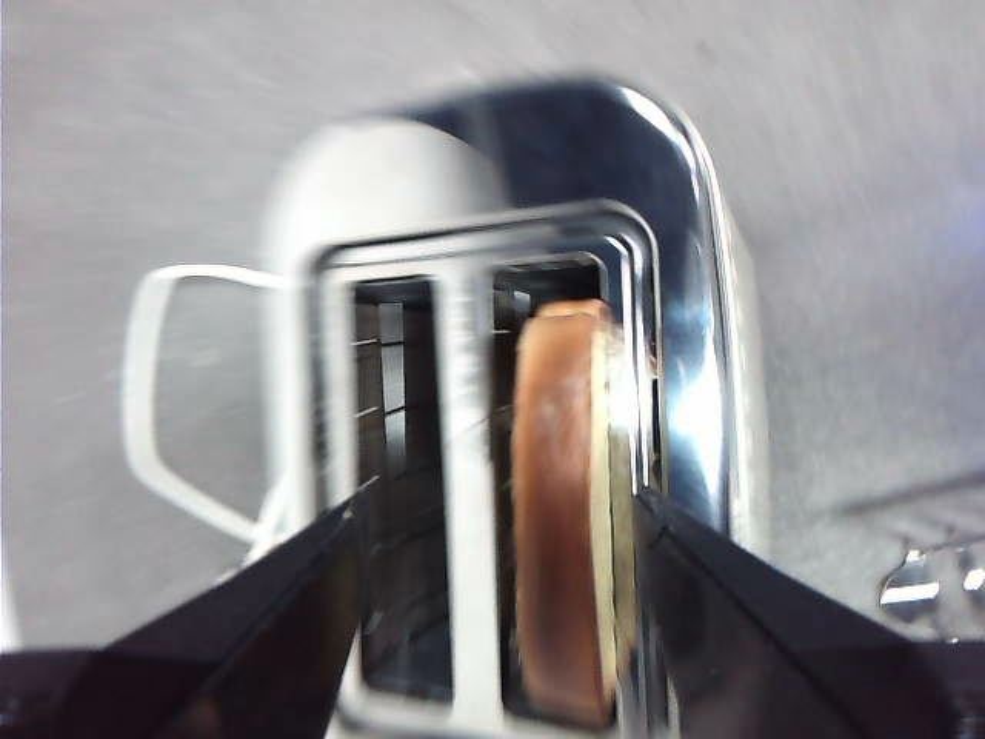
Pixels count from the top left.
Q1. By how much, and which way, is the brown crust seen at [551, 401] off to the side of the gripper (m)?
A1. 0.011 m to the right

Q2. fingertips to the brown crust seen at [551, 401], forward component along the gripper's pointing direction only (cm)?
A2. 5.1 cm

